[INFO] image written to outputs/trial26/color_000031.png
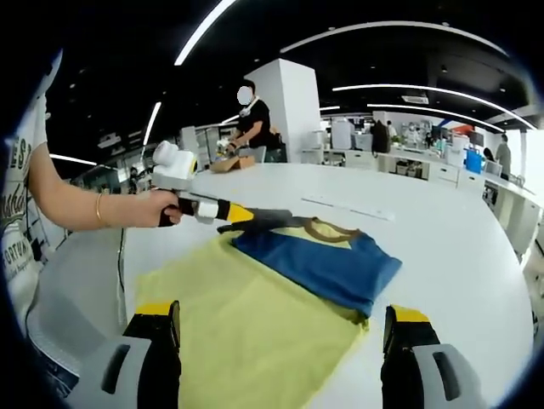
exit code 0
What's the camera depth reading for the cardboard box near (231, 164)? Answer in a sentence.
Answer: The camera is separated from the cardboard box near (231, 164) by 1332 mm.
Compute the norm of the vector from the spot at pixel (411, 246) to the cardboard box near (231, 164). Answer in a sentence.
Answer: Taking depth into account, the spot at pixel (411, 246) and the cardboard box near (231, 164) are 1321 mm apart.
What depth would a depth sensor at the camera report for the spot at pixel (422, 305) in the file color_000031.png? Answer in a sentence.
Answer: The spot at pixel (422, 305) in the file color_000031.png lies at roughly 173 mm from the camera.
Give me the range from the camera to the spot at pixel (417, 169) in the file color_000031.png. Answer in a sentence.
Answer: The scene depth at the spot at pixel (417, 169) in the file color_000031.png is 3401 mm.
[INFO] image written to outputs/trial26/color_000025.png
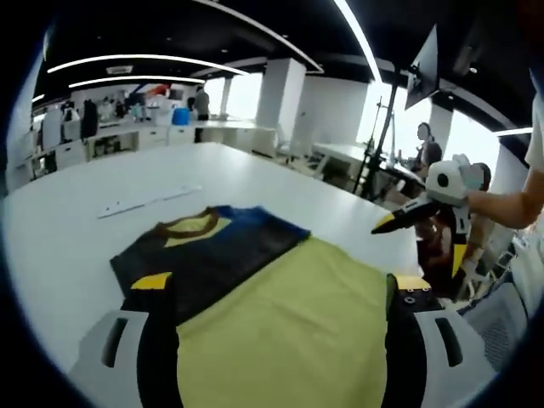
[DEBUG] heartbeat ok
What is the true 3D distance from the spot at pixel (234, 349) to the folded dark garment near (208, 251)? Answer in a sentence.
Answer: The 3D distance between the spot at pixel (234, 349) and the folded dark garment near (208, 251) comes to 161 mm.
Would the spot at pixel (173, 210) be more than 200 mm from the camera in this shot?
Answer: yep
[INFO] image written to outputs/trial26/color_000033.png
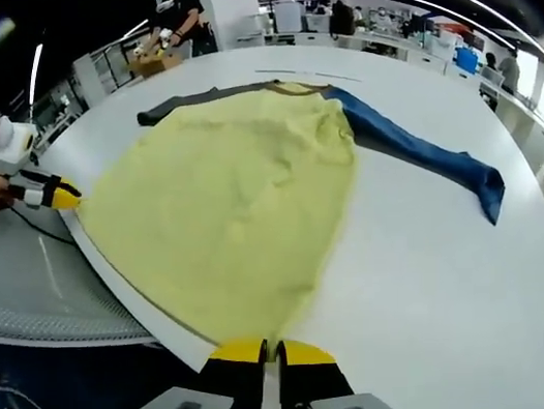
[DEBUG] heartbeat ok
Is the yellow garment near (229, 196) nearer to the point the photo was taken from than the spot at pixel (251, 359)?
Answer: nope
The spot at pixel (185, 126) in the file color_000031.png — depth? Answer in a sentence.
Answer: Measured from the camera, the spot at pixel (185, 126) in the file color_000031.png is 4421 mm away.
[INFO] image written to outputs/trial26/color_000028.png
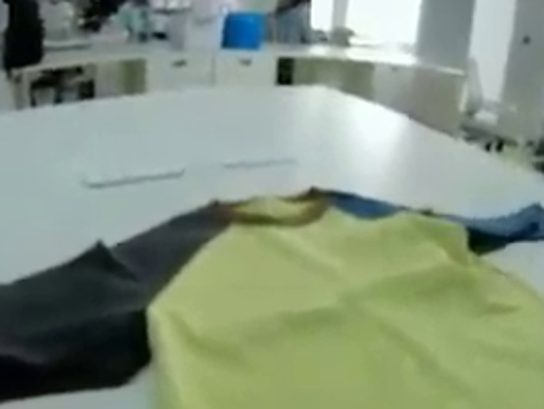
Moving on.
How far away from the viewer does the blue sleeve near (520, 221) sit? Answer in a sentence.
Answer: From where the picture was taken, the blue sleeve near (520, 221) is about 471 mm away.
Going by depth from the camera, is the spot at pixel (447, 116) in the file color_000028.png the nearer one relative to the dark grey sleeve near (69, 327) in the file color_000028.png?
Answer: nope
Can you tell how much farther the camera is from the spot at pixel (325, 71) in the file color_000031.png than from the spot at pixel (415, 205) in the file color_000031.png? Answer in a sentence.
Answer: Compared with the spot at pixel (415, 205) in the file color_000031.png, the spot at pixel (325, 71) in the file color_000031.png is farther from the lens by 2537 mm.
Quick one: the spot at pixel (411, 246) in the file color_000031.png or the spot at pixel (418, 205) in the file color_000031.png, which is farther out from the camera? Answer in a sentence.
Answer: Between the spot at pixel (418, 205) in the file color_000031.png and the spot at pixel (411, 246) in the file color_000031.png, the one lying at greater depth is the spot at pixel (418, 205) in the file color_000031.png.
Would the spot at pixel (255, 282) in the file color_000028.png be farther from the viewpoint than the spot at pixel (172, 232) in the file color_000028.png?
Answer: nope
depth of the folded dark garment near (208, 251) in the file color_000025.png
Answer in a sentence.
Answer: From where the picture was taken, the folded dark garment near (208, 251) in the file color_000025.png is about 264 mm away.
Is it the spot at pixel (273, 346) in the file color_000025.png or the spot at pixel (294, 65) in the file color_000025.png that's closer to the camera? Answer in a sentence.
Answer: Measured from the camera, the closer of the spot at pixel (273, 346) in the file color_000025.png and the spot at pixel (294, 65) in the file color_000025.png is the spot at pixel (273, 346) in the file color_000025.png.
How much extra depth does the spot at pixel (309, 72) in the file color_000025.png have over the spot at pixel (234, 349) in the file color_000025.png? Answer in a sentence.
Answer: From the viewpoint, the spot at pixel (309, 72) in the file color_000025.png is farther than the spot at pixel (234, 349) in the file color_000025.png by approximately 3930 mm.
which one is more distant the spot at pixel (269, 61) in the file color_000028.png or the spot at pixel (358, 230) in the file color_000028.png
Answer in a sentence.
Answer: Seen from the camera, of the spot at pixel (269, 61) in the file color_000028.png and the spot at pixel (358, 230) in the file color_000028.png the further one is the spot at pixel (269, 61) in the file color_000028.png.
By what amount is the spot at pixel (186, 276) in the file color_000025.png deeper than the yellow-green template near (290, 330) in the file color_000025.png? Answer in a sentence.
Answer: The depth offset of the spot at pixel (186, 276) in the file color_000025.png relative to the yellow-green template near (290, 330) in the file color_000025.png is 35 mm.
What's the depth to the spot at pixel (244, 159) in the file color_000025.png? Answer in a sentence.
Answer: Along the camera's viewing axis, the spot at pixel (244, 159) in the file color_000025.png is 828 mm out.
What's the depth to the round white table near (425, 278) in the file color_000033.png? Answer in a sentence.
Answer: The camera sees the round white table near (425, 278) in the file color_000033.png at a depth of 120 mm.
